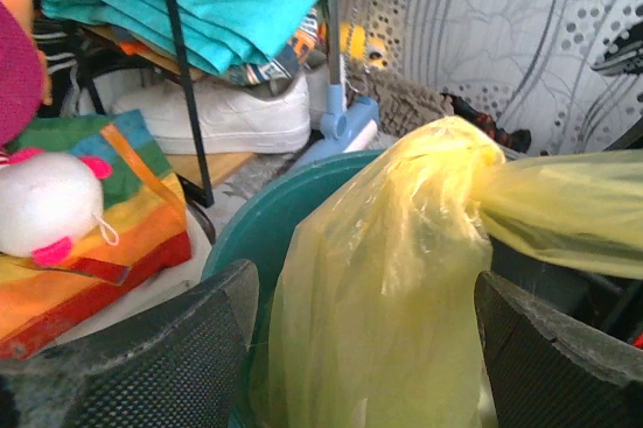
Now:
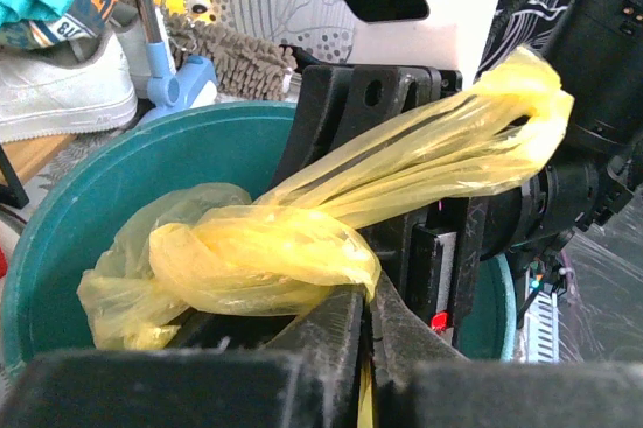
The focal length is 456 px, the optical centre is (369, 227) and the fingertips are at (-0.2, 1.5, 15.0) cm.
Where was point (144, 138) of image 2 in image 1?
[317, 170]
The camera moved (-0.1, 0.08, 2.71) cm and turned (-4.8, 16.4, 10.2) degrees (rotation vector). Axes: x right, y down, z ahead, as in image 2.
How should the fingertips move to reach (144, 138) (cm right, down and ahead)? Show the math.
In image 1: (317, 170)
Lens distortion: small, but the shift is too small to rely on once the turn is undone
Depth ≈ 23.1 cm
Right of the camera = (x - centre x) * depth / focal length = (144 - 369) * 23.1 / 456 = -11.4 cm
Down from the camera = (y - centre y) * depth / focal length = (138 - 227) * 23.1 / 456 = -4.5 cm
From the fingertips = (right, down, depth) - fingertips = (-11.4, -4.5, 23.1) - (-0.2, 1.5, 15.0) = (-11.2, -6.0, 8.1) cm
Between the fingers? no
